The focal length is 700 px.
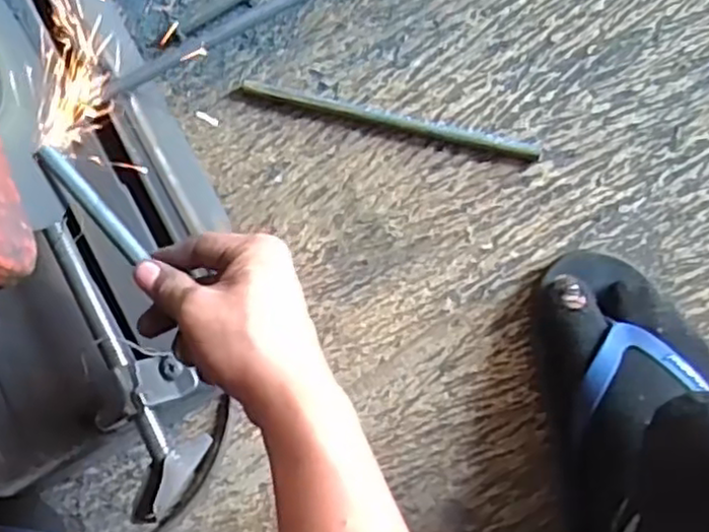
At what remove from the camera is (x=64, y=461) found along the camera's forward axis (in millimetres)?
515

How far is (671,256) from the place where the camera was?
54.8cm

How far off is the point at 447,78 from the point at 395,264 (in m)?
0.159

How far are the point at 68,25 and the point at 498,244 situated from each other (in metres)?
0.379

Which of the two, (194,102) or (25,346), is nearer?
(25,346)

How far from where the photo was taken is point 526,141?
22.21 inches

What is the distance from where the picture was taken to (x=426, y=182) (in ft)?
1.877

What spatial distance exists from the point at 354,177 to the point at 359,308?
108mm

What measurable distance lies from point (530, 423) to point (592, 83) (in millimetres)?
272

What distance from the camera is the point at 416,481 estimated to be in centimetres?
55.2

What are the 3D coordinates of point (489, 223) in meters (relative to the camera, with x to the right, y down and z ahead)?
(0.107, -0.034, 0.564)

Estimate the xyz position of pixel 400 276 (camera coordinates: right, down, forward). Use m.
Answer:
(0.037, 0.009, 0.567)

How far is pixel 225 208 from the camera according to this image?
58.3 centimetres

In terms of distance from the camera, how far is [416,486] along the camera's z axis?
552 millimetres

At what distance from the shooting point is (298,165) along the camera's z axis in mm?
584

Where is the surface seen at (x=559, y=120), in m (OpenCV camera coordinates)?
(0.163, -0.116, 0.566)

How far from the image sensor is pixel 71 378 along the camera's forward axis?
52.4 cm

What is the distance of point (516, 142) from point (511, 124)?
1.7cm

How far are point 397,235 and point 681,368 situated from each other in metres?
0.226

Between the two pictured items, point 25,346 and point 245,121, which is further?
point 245,121
